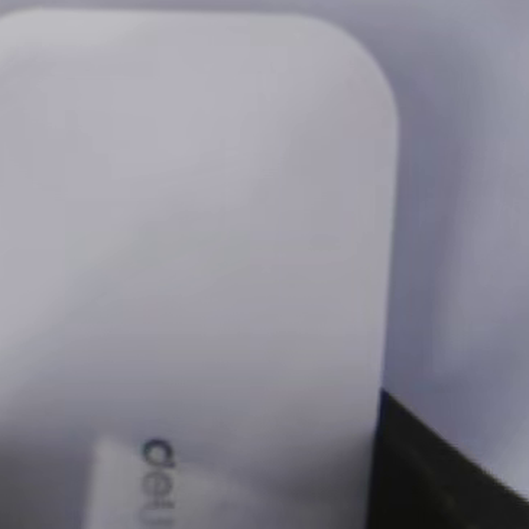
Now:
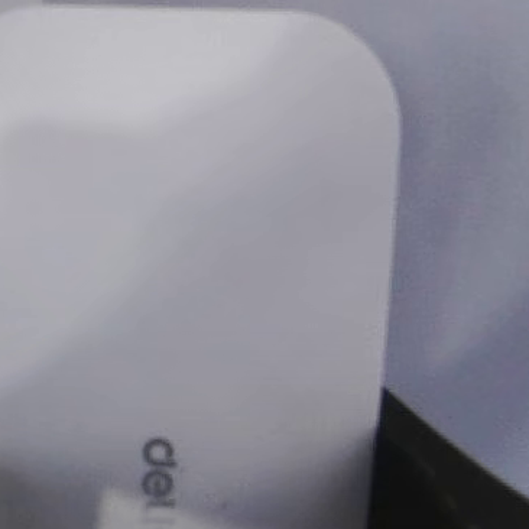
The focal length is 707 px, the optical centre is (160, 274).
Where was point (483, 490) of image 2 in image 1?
on the gripper
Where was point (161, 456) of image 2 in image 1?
moved
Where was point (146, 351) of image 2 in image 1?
out of view
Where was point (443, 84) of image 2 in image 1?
out of view
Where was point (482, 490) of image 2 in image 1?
on the gripper
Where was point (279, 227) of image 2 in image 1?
out of view
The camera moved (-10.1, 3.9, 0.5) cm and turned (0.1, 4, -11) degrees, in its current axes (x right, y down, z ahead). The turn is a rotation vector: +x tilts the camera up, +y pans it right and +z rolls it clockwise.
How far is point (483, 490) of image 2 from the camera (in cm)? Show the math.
In image 1: it moves with the camera, so can't triangulate
Depth ≈ 8.1 cm
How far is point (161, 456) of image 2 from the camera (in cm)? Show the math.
In image 1: it moved, so can't triangulate
Depth ≈ 9.7 cm
